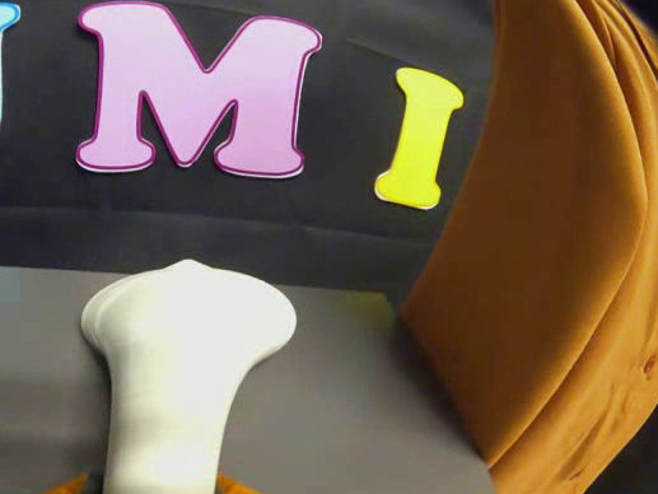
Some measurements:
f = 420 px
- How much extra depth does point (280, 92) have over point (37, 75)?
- 17.0 centimeters
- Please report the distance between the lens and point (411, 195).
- 82.0 centimeters
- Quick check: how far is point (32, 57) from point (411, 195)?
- 70.6 centimeters
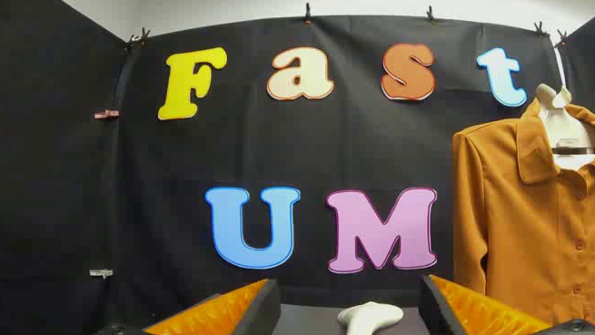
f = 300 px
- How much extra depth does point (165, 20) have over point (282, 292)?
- 24.4 centimeters
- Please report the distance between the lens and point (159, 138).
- 107.3 centimeters
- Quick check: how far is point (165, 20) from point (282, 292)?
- 146.4 centimeters
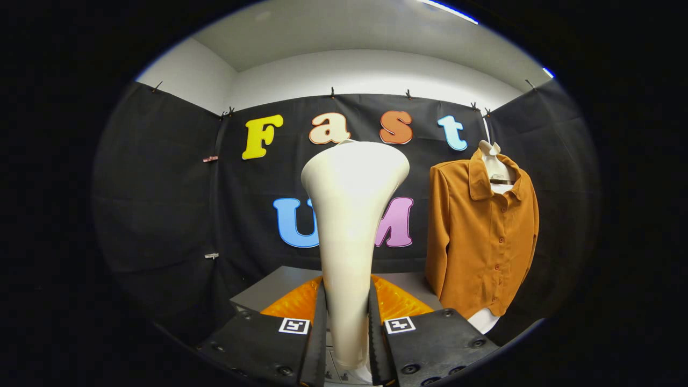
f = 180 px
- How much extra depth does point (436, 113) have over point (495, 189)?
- 58.3 centimeters
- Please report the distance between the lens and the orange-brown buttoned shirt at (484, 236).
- 36.6 centimeters
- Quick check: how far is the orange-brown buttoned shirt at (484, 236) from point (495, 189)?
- 16.1 centimeters
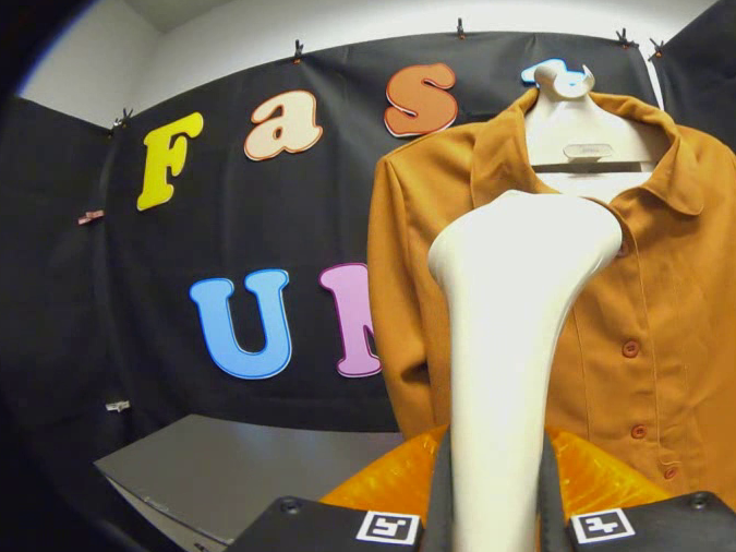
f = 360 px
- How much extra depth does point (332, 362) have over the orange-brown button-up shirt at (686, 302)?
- 68.4 centimeters
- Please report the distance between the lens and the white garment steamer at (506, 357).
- 10.9 centimeters
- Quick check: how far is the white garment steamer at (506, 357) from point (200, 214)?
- 107.6 centimeters
